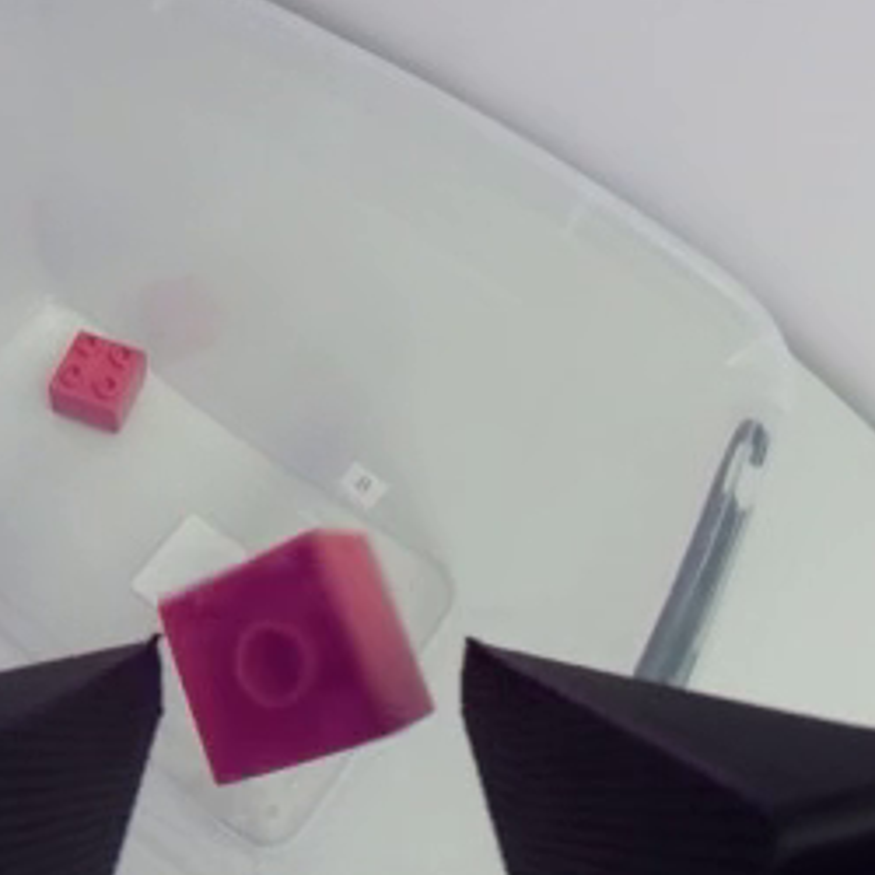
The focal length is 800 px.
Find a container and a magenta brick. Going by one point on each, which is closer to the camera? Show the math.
Container: at (78, 145), depth ≈ 27.2 cm
Magenta brick: at (288, 638), depth ≈ 11.4 cm
Depths: 11.4 < 27.2
Answer: magenta brick
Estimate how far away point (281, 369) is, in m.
0.29
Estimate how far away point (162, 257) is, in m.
0.29
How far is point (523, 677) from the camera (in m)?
0.09
